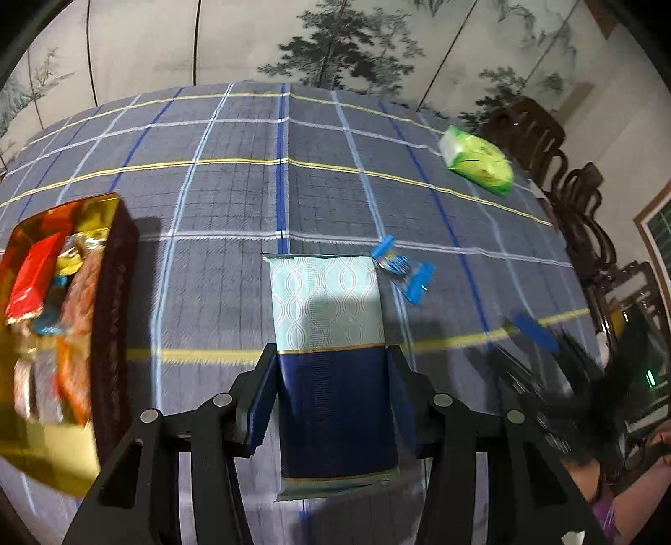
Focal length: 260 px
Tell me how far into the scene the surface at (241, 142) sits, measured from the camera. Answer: 0.280 m.
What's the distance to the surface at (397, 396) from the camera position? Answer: Approximately 0.089 m.
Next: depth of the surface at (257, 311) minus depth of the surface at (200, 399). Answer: Around 0.041 m deeper.
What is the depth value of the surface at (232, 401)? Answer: Somewhere near 0.073 m.
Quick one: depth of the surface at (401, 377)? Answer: The depth is 0.089 m.
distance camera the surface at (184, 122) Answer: I'd estimate 0.280 m.
